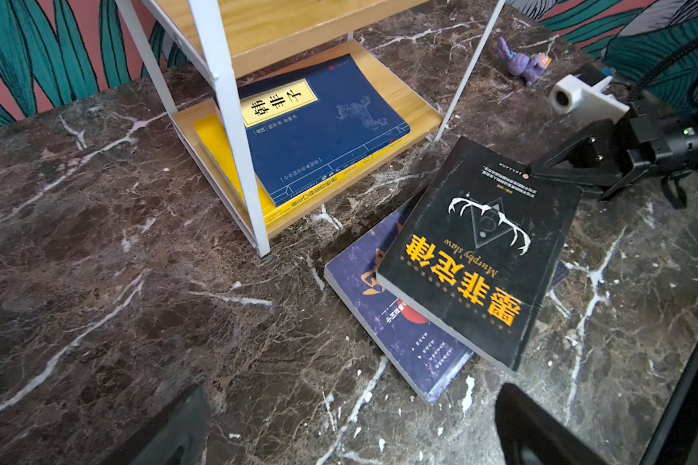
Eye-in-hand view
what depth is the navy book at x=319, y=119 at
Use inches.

13.2

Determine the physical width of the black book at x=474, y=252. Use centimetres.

14.6

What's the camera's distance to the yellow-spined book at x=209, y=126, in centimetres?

32.7

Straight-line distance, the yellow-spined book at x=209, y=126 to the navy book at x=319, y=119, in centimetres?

12.3

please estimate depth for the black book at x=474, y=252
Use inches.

11.5

